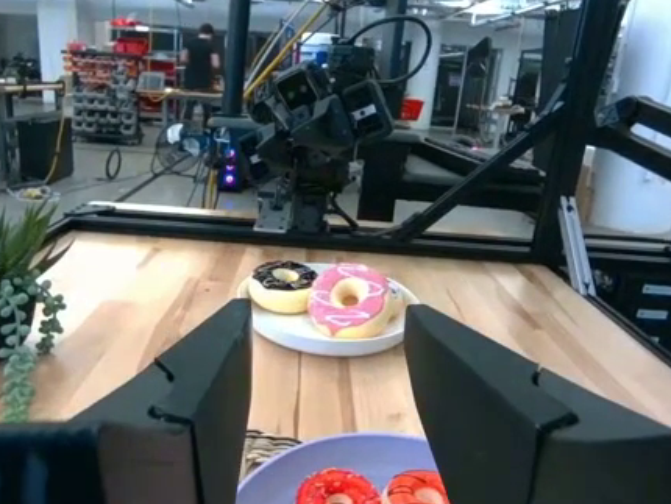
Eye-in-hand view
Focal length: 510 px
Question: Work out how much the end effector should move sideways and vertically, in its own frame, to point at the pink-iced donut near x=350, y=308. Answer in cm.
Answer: right 5 cm; down 19 cm

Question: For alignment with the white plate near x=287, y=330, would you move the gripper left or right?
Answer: left

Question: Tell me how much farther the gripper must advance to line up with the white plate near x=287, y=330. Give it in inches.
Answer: 13 in

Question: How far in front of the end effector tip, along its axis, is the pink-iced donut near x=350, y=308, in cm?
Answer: 36 cm

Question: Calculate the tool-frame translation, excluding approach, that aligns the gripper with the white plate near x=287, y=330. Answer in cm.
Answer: left 1 cm; down 19 cm

